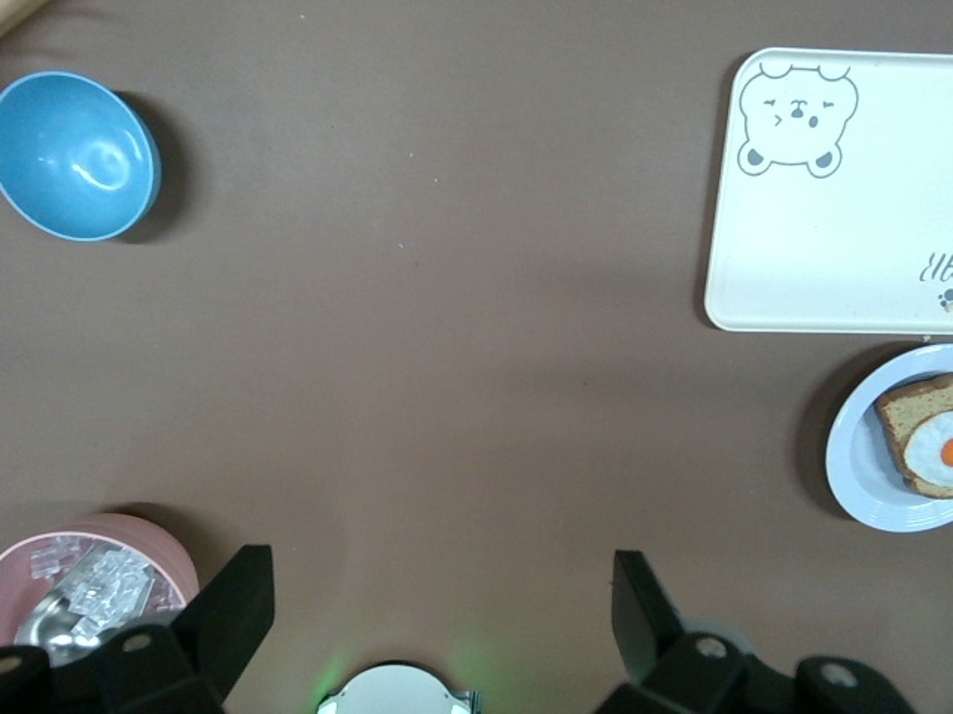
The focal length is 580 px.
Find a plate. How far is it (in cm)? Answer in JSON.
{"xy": [831, 231], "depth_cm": 58.0}
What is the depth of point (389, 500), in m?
0.641
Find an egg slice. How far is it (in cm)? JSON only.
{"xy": [928, 454], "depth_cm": 61.3}
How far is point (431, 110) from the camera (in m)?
0.536
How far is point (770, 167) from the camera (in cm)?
56.0
